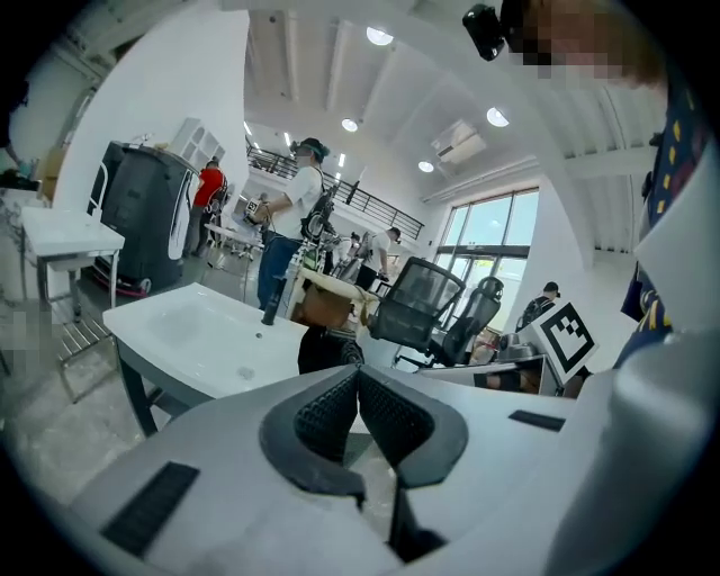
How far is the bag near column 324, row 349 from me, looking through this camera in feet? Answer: About 1.8 feet
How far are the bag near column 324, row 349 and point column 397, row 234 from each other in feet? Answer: About 7.6 feet
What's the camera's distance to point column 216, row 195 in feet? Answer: About 6.0 feet
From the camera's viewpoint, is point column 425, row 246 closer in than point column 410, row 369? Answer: No
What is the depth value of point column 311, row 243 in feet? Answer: About 4.0 feet
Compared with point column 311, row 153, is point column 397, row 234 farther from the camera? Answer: Yes
